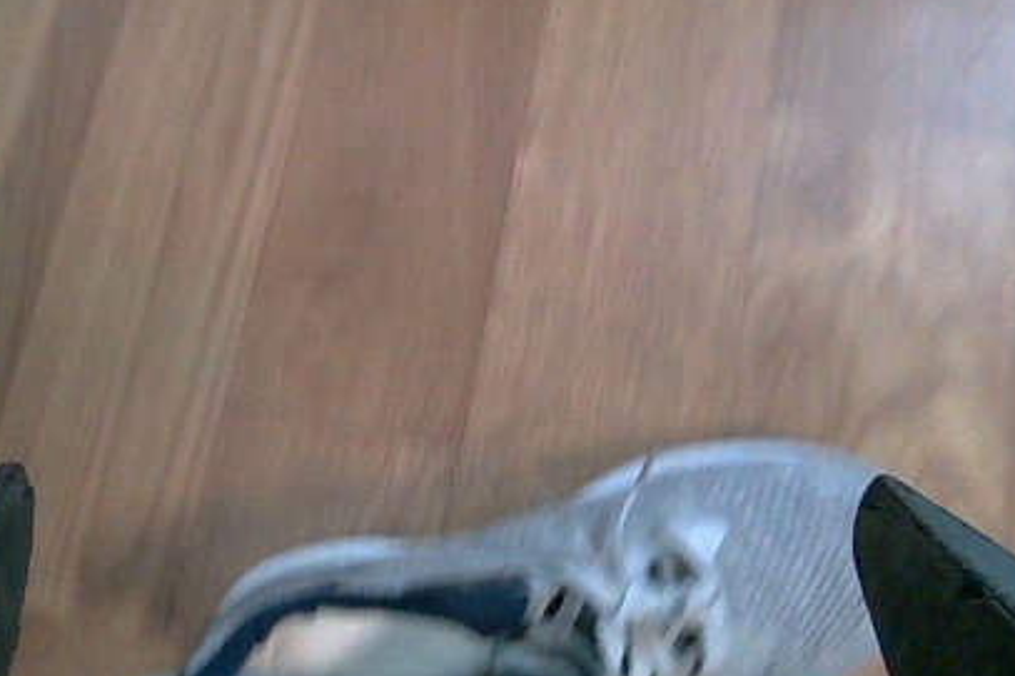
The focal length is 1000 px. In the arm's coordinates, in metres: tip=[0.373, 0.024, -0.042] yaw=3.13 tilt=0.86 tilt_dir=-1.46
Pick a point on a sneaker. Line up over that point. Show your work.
Sneaker: at (677, 604)
Going straight down, the gripper lands at: (487, 585)
Error right in the image ≈ 0.066 m
Error up in the image ≈ -0.007 m
Image right, in the arm's axes = (cos(yaw), sin(yaw)) = (cos(3.13), sin(3.13)) = (-1.000, 0.012)
Image up, in the arm's axes = (-sin(yaw), cos(yaw)) = (-0.012, -1.000)
Move = error right × image right + error up × image up = 0.066 × (-1.000, 0.012) + (-0.007) × (-0.012, -1.000) = (-0.066, 0.008) m
New position = tip + move = (0.373, 0.024) + (-0.066, 0.008) = (0.307, 0.032) m
Distance to move = √((-0.066)² + 0.008²) = 0.066 m
Lined up before the move (within 0.02 m)? 0.066 ≥ 0.02, so no
